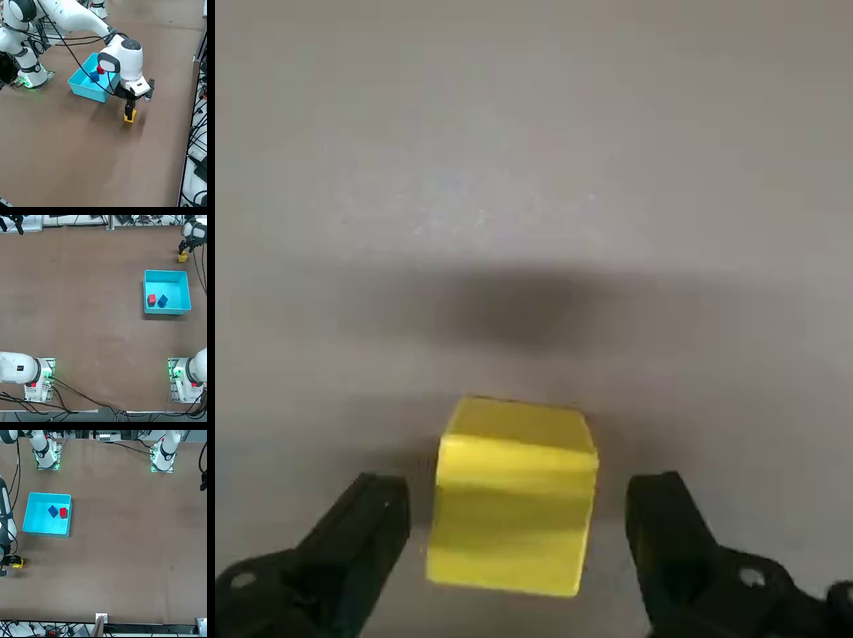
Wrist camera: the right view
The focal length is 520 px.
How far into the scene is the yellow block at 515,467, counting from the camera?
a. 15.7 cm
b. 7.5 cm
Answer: a
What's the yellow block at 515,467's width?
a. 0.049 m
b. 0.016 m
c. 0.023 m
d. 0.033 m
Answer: a
